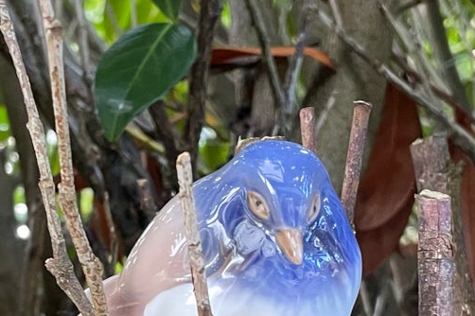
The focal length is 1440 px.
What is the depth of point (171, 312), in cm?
31.8
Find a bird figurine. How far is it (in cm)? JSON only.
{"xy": [249, 290], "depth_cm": 31.4}
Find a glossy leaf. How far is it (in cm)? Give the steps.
Location: (387, 179)
Endpoints: (372, 270), (402, 92)
Span in pixels = √((402 - 372)² + (270 - 92)²) = 181 px
Real span ≈ 6.5 cm
Distance from the camera = focal length · real span / span in pixels = 1440 · 6.5 / 181 = 51.7 cm
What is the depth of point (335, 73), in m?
0.538
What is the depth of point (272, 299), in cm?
31.3
